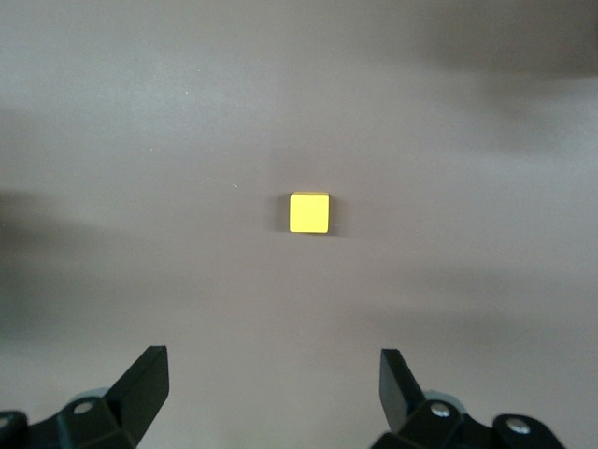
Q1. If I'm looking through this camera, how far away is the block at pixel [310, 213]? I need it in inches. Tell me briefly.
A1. That's 18 inches.

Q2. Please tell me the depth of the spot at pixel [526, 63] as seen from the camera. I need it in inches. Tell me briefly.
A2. Roughly 18 inches from the viewpoint.

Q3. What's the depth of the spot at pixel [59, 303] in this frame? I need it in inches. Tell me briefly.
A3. It's about 22 inches away.

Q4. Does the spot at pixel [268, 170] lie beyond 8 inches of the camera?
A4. Yes

